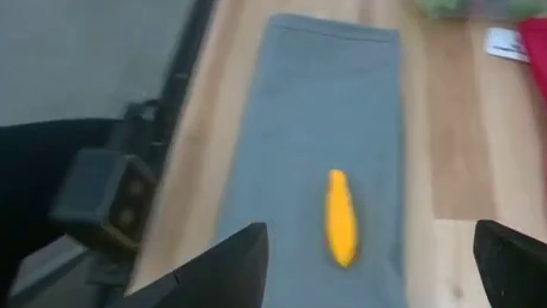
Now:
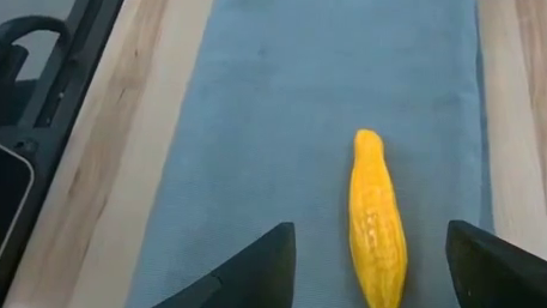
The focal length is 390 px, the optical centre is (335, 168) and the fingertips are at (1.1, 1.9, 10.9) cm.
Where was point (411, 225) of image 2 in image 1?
[360, 222]
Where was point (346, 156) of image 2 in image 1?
[325, 183]
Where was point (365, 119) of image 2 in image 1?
[335, 162]
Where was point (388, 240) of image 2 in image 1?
[347, 227]
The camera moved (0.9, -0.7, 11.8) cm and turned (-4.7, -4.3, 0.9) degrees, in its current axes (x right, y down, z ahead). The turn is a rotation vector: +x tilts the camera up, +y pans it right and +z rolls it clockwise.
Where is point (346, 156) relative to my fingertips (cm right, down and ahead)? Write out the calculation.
In image 1: (325, 183)
Lens distortion: small
With the camera's turn undone = (325, 183) rotated by (4.7, 4.3, -0.9) degrees = (354, 151)
Disparity in x = 354 - 346 = 8 px, too small to triangulate
Depth by eye ≈ 14.2 cm
Right of the camera = (x - centre x) · depth / focal length = (346 - 335) · 14.2 / 390 = 0.4 cm
Down from the camera = (y - centre y) · depth / focal length = (156 - 168) · 14.2 / 390 = -0.4 cm
From the fingertips = (right, down, depth) - fingertips = (0.4, -0.4, 14.2) - (1.1, 1.9, 10.9) = (-0.7, -2.3, 3.3) cm
Between the fingers? no
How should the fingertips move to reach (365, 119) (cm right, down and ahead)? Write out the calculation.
In image 1: (335, 162)
Lens distortion: small, but there's too little parallax to triangulate reliably
Depth by eye ≈ 14.8 cm
Right of the camera = (x - centre x) · depth / focal length = (365 - 335) · 14.8 / 390 = 1.1 cm
Down from the camera = (y - centre y) · depth / focal length = (119 - 168) · 14.8 / 390 = -1.9 cm
From the fingertips = (right, down, depth) - fingertips = (1.1, -1.9, 14.8) - (1.1, 1.9, 10.9) = (0.0, -3.8, 3.9) cm
Between the fingers? no
